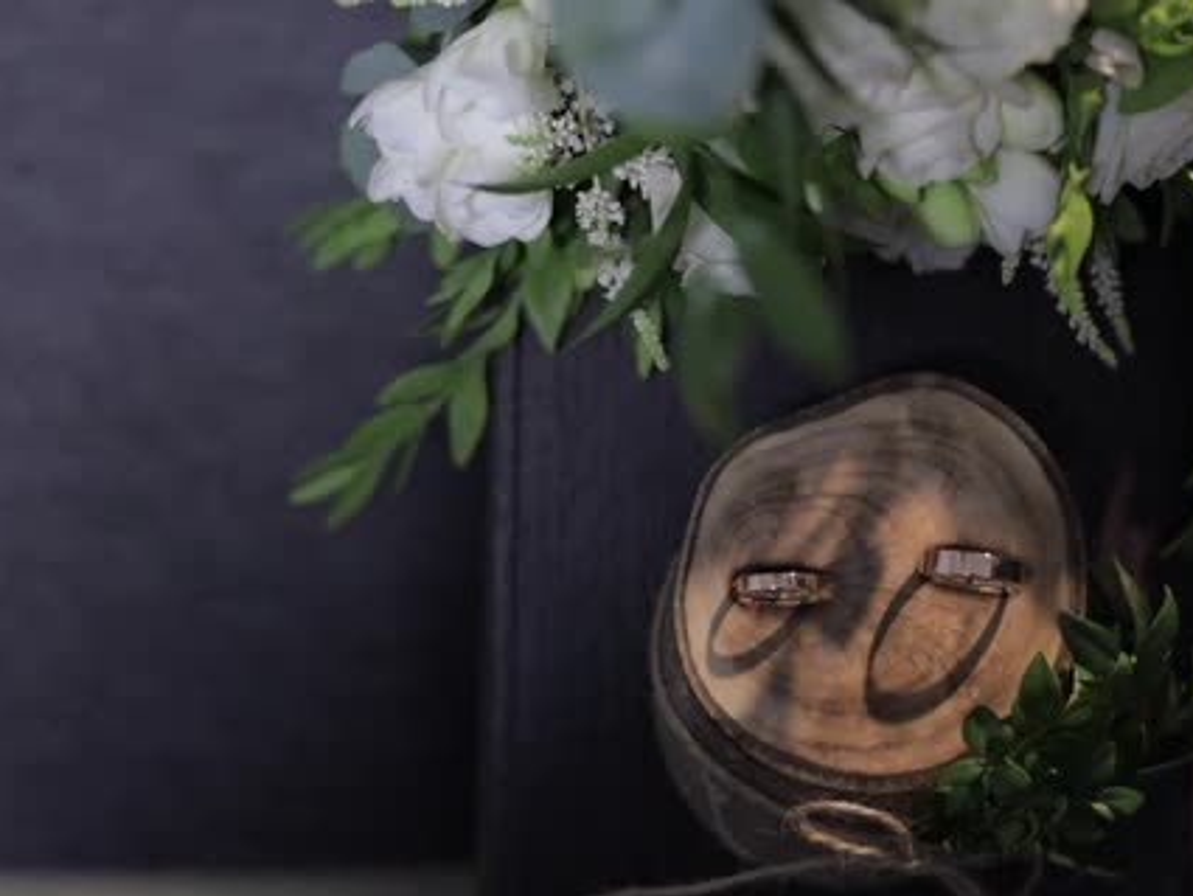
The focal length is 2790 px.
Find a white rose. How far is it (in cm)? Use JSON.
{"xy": [464, 133], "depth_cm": 53.0}
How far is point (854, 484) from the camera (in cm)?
59.7
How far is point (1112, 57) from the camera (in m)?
0.51
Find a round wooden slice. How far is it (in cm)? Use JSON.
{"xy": [880, 608], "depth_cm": 58.9}
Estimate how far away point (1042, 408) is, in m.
0.62
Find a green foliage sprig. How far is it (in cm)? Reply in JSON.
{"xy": [1084, 740], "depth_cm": 57.6}
